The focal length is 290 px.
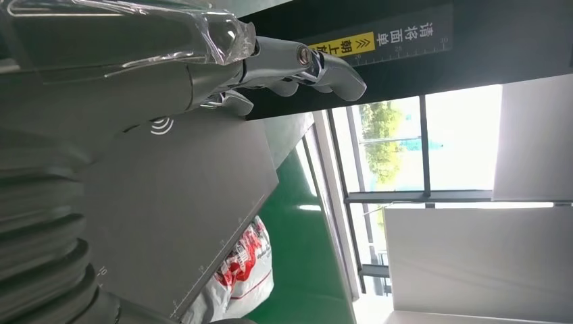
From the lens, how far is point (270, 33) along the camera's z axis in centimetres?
38.2

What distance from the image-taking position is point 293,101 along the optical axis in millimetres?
418
